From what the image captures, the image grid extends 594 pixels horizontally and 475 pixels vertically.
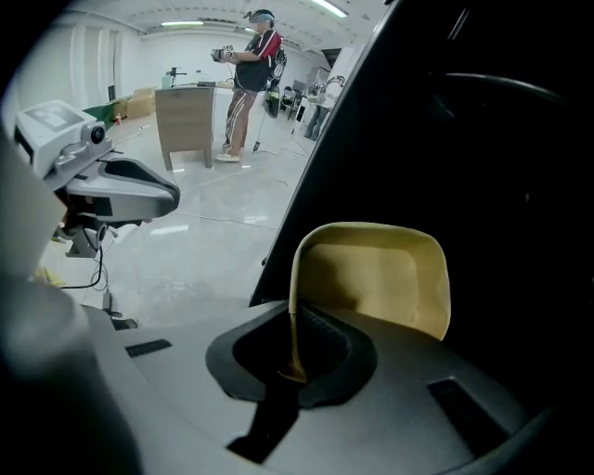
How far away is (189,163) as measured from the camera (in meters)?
1.180

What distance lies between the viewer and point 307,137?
9.269 feet

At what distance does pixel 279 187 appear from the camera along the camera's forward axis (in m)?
1.416

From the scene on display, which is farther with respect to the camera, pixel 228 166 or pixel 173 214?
pixel 228 166

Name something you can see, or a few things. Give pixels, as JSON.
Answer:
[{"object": "wooden cabinet", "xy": [185, 121]}, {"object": "container", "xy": [371, 277]}, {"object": "person", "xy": [250, 74]}]

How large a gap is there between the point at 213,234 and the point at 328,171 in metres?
0.984

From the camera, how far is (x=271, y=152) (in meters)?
1.823

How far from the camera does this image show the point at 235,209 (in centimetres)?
107.4

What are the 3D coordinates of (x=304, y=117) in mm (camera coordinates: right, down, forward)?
(194, -2993, 2901)

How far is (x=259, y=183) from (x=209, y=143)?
618 millimetres

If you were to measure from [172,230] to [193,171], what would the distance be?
72.7 cm

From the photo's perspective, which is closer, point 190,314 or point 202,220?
point 190,314

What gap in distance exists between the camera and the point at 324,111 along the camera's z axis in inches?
101.53

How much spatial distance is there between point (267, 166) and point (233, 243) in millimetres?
1122

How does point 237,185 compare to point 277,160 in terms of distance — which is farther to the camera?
point 277,160

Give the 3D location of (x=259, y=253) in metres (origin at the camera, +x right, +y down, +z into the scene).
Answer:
(-0.258, 0.117, 0.939)

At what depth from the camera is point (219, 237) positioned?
2.949ft

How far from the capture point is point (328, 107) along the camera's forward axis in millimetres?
2494
